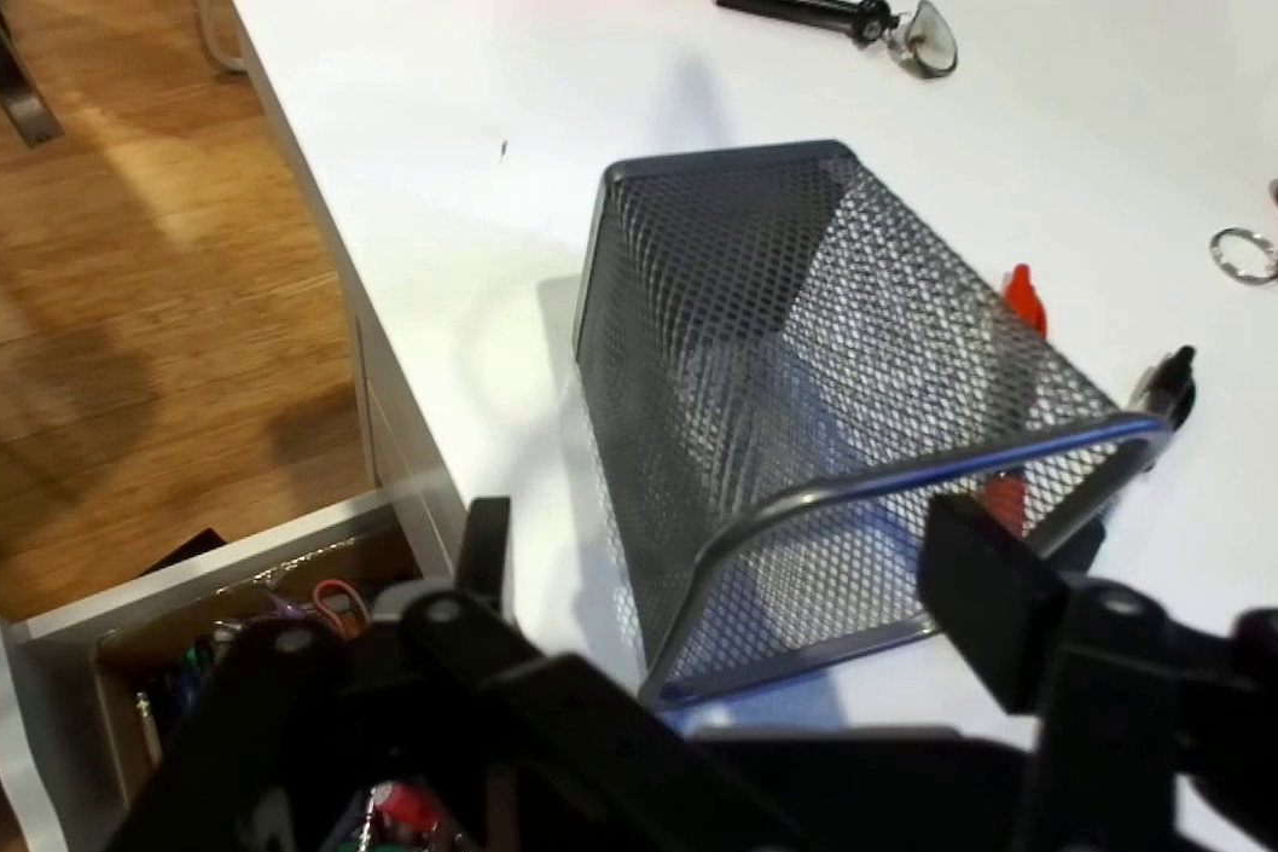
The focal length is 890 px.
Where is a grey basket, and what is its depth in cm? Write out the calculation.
Position in the image: (824, 291)
Endpoints: (823, 143), (919, 636)
Size in pixels = sqrt((919 - 823)**2 + (636 - 143)**2) = 502 px
Actual size ~ 13.5 cm
Distance = focal length * actual size / size in pixels = 890 * 13.5 / 502 = 23.9 cm
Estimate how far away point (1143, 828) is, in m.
0.07
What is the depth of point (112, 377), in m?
1.08
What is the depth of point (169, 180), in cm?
123.5
